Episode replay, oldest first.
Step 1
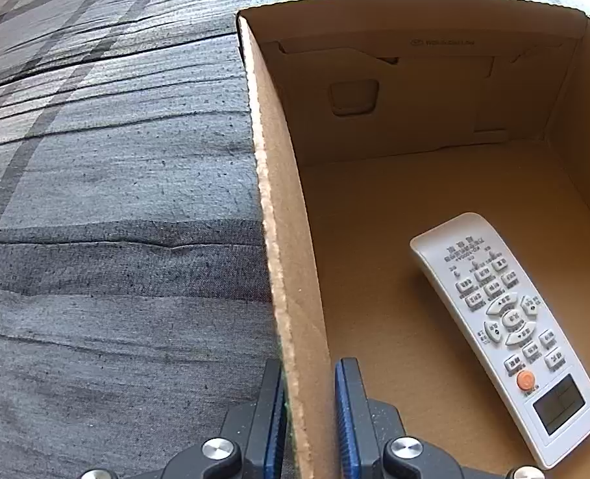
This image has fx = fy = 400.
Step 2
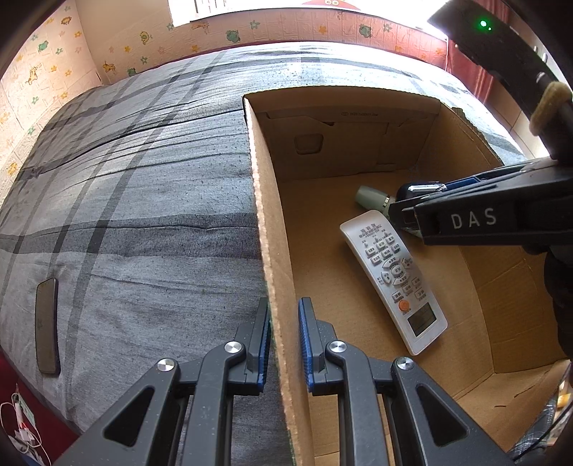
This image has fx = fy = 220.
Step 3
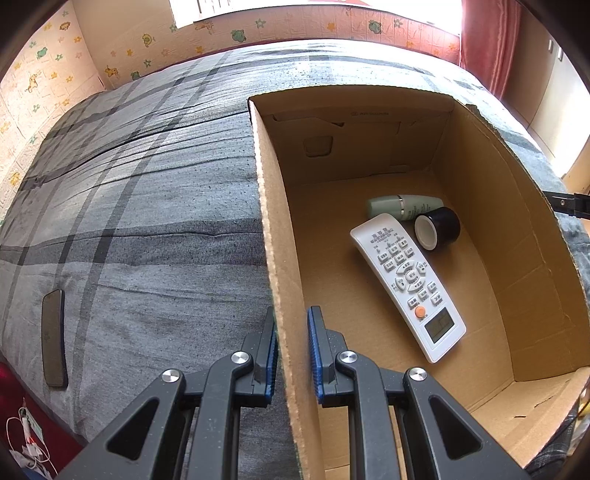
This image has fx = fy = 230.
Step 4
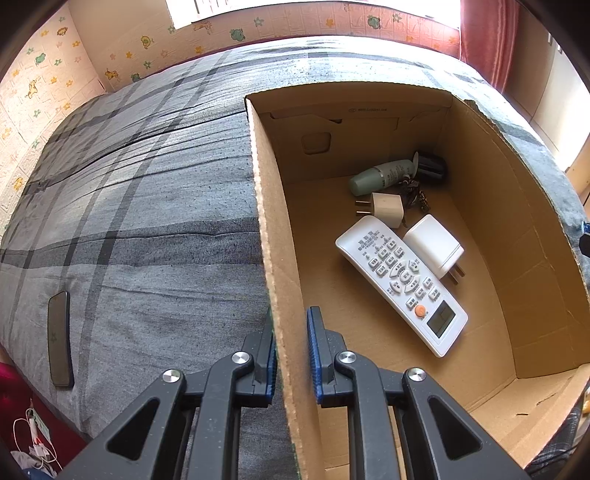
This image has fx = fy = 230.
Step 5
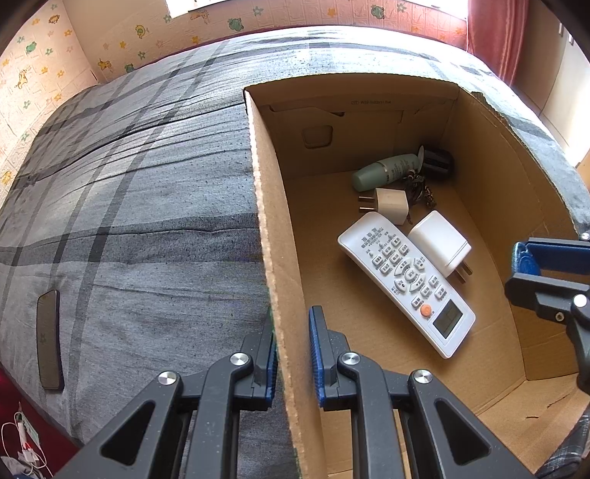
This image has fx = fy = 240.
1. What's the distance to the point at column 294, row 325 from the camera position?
8.3 cm
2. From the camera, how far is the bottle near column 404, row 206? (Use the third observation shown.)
19.4 cm
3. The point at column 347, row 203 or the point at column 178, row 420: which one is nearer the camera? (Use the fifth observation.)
the point at column 178, row 420
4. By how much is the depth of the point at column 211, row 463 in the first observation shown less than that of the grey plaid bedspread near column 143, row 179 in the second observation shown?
20.5 cm
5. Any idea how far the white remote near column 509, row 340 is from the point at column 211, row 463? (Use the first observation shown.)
14.8 cm
